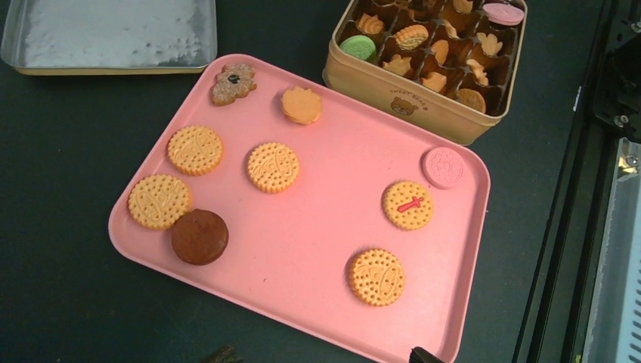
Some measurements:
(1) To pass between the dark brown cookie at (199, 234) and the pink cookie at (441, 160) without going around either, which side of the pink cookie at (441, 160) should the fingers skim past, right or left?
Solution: left
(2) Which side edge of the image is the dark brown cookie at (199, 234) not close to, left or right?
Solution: right
